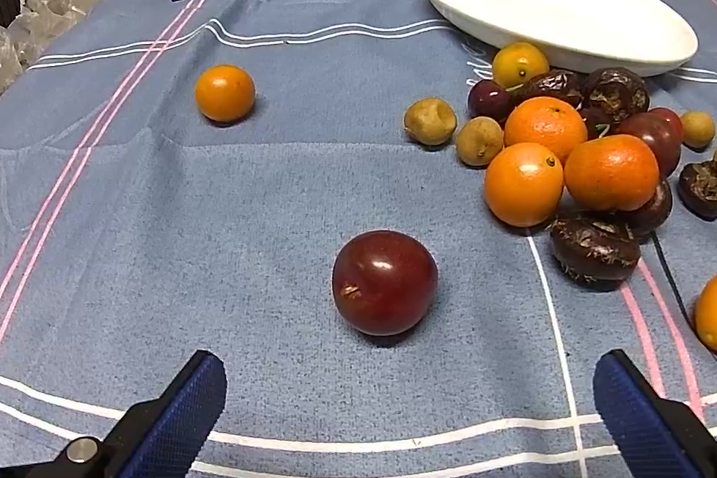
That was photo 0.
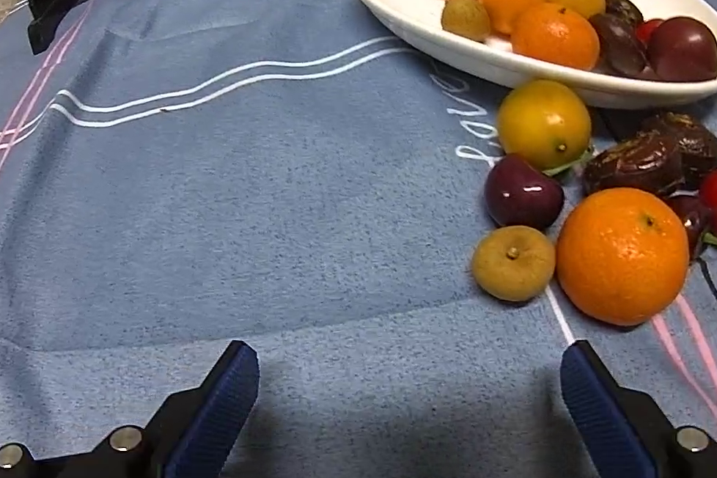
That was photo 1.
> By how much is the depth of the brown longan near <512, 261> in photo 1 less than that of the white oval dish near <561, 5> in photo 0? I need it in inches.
10.4
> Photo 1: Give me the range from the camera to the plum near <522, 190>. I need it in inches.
5.9
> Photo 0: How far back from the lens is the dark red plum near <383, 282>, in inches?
6.1
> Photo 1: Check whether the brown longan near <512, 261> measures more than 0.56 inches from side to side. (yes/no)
yes
